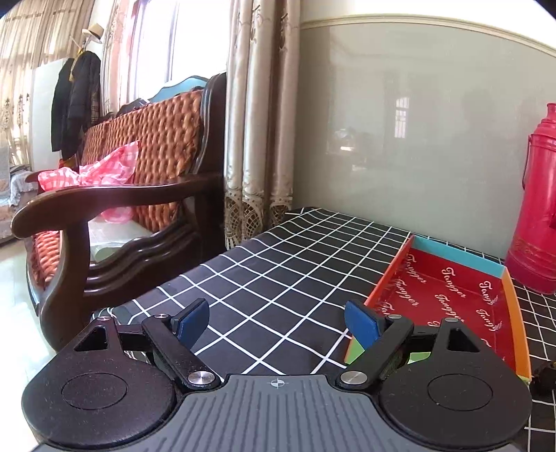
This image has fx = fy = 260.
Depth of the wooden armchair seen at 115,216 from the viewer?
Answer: 80.0 cm
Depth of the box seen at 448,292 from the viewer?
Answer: 31.1 cm
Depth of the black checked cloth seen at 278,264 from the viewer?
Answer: 37.9 cm
